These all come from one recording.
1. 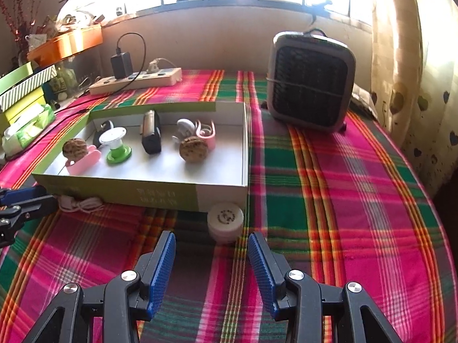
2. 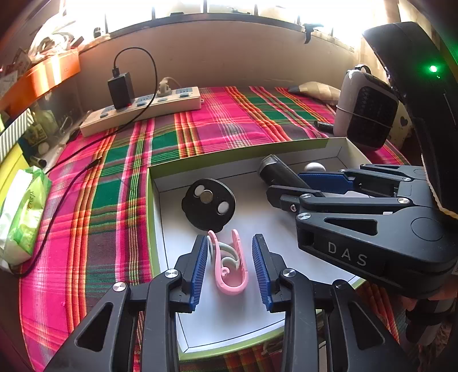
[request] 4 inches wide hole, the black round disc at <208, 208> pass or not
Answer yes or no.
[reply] Yes.
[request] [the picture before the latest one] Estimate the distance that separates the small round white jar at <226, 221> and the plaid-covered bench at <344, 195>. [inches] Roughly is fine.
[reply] About 5 inches apart.
